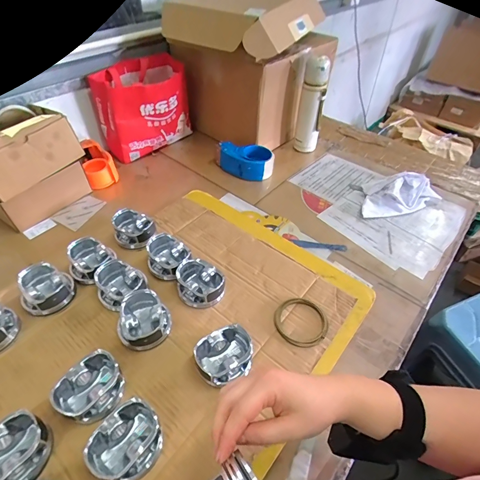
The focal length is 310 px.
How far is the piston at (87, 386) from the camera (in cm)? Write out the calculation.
Edges: (56, 411), (118, 364)
True size ≈ 10.9 cm
Size in pixels = √((118 - 56)² + (411 - 364)²) = 78 px
Depth = focal length · true size / size in pixels = 310 · 10.9 / 78 = 43.3 cm
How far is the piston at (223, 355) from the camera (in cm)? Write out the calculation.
Edges: (197, 368), (251, 342)
True size ≈ 9.2 cm
Size in pixels = √((251 - 197)² + (368 - 342)²) = 60 px
Depth = focal length · true size / size in pixels = 310 · 9.2 / 60 = 47.5 cm
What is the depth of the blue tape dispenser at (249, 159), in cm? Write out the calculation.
Edges: (217, 158), (273, 164)
True size ≈ 15.0 cm
Size in pixels = √((273 - 217)² + (164 - 158)²) = 56 px
Depth = focal length · true size / size in pixels = 310 · 15.0 / 56 = 83.0 cm
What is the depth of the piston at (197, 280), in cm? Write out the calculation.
Edges: (199, 258), (199, 308)
True size ≈ 9.1 cm
Size in pixels = 308 - 258 = 50 px
Depth = focal length · true size / size in pixels = 310 · 9.1 / 50 = 56.4 cm
